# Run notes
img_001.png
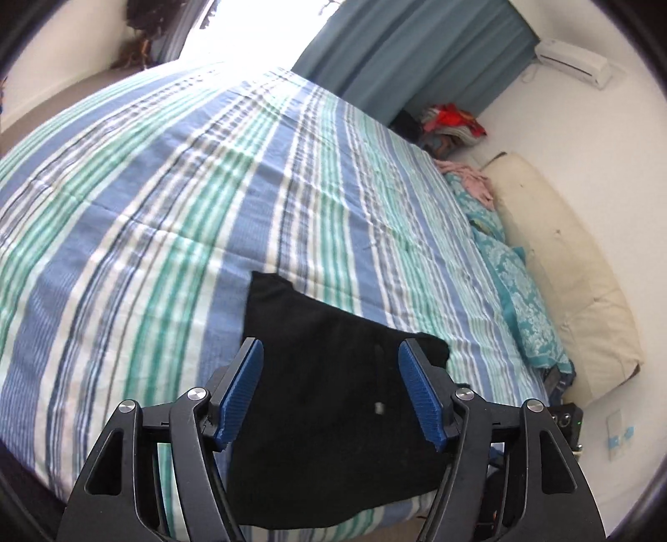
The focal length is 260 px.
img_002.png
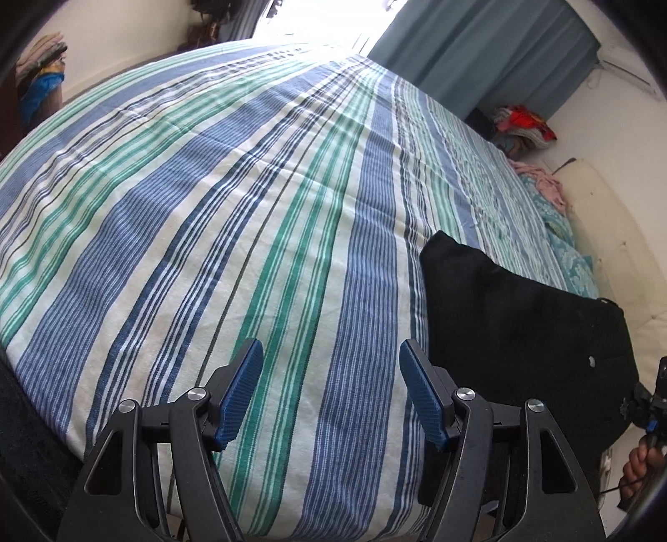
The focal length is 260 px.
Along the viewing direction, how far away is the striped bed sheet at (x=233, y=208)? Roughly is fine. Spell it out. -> Two hundred six millimetres.
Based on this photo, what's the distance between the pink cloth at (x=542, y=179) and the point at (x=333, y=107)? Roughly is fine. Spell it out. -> One thousand four hundred eighty-nine millimetres.
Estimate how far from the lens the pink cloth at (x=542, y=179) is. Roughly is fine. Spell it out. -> One thousand one hundred five millimetres.
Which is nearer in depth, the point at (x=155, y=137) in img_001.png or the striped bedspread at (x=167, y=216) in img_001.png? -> The striped bedspread at (x=167, y=216) in img_001.png.
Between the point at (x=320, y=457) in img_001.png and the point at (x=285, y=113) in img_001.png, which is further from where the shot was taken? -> The point at (x=285, y=113) in img_001.png.
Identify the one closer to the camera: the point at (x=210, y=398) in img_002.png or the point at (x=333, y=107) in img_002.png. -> The point at (x=210, y=398) in img_002.png.
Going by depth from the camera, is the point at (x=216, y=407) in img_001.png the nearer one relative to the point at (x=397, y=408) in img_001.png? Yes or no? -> Yes.
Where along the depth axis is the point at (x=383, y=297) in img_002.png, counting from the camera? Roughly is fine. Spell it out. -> Two hundred twenty-two millimetres.
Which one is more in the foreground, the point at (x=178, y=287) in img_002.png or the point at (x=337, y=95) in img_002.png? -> The point at (x=178, y=287) in img_002.png.
